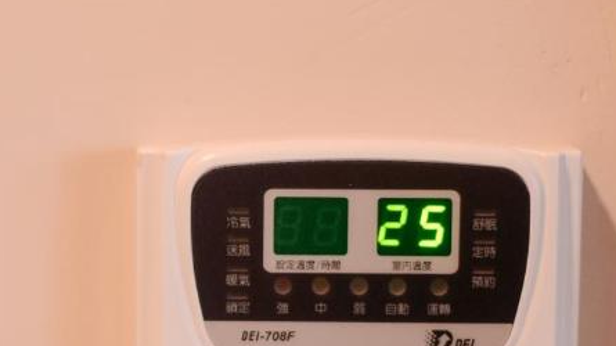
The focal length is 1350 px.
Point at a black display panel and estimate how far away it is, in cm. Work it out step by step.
Pixel: (314, 231)
Opposite edges: (190, 240), (528, 242)
Size in the image = sqrt((528 - 190)^2 + (242 - 240)^2) = 338 px
Physical size: about 9.1 cm
Depth = focal length * physical size / size in the image = 1350 * 9.1 / 338 = 36.3 cm
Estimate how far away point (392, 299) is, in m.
0.364
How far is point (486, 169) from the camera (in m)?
0.361
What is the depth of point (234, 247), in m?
0.363
